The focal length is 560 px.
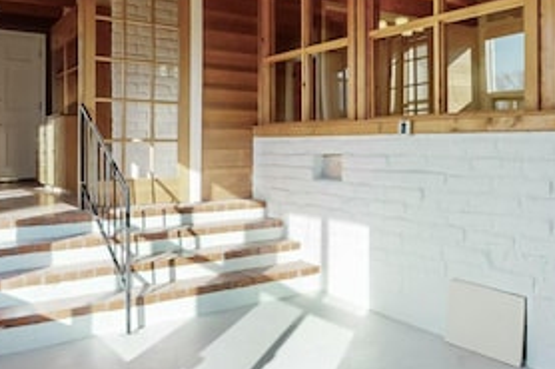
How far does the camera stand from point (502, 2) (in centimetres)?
317

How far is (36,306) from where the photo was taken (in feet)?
11.1

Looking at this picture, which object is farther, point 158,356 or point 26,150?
point 26,150

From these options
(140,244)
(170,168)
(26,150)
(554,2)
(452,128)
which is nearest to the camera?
(554,2)

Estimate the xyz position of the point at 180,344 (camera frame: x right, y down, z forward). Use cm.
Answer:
(-55, 91, 331)

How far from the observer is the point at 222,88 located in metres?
5.13

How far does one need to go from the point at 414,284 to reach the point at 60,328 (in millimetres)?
2180

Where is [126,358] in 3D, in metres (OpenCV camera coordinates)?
(-0.81, 0.93, 3.12)

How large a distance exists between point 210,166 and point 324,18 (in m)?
1.67

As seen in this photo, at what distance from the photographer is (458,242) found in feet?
11.2

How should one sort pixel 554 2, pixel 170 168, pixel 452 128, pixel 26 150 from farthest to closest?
pixel 26 150, pixel 170 168, pixel 452 128, pixel 554 2

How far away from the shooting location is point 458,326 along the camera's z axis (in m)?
3.35

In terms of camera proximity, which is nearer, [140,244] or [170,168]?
[140,244]

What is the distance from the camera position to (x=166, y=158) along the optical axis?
5.04 m

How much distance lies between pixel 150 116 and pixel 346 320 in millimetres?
2475

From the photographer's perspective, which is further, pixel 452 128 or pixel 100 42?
pixel 100 42

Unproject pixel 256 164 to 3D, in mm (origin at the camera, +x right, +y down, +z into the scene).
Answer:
(-192, -206, 5278)

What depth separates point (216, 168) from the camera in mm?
5153

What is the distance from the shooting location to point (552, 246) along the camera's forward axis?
2.92 meters

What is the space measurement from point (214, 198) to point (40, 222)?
1626 mm

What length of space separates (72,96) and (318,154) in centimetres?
295

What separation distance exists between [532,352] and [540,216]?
73 centimetres

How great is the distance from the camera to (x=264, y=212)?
5059 millimetres
